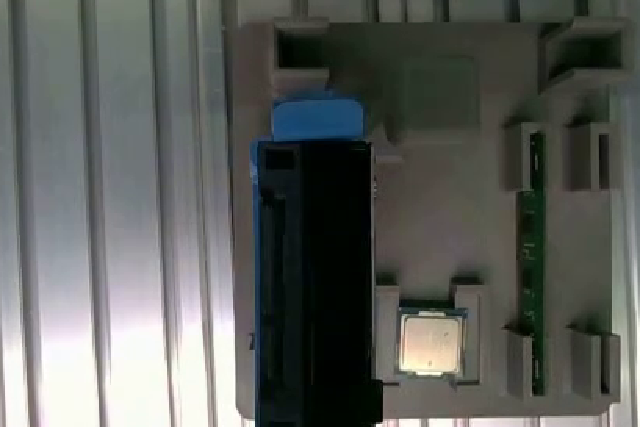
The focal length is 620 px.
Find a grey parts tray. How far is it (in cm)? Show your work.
Position in the image: (490, 288)
Edges: (429, 23), (431, 416)
Apparent size = √((431 - 429)² + (416 - 23)²) = 393 px
Physical size ≈ 21.6 cm
Depth = focal length × physical size / apparent size = 620 × 21.6 / 393 = 34.1 cm
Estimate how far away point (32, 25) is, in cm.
34.5
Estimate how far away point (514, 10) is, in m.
0.346
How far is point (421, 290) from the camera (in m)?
0.339
